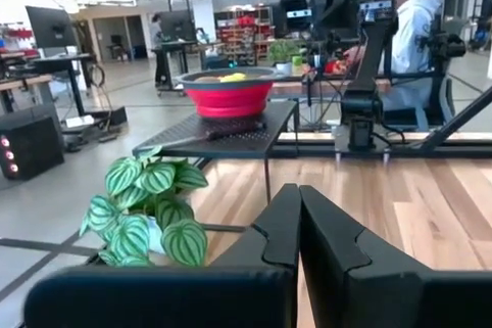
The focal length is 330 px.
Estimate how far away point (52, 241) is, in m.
2.184
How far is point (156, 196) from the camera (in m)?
0.442
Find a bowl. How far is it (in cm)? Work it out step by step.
Pixel: (227, 99)
Edge pixels: (189, 96), (269, 90)
Apparent size = √((269 - 189)² + (96 - 90)²) = 80 px
Physical size ≈ 15.2 cm
Distance = focal length × physical size / apparent size = 330 × 15.2 / 80 = 62.7 cm
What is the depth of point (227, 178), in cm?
72.5
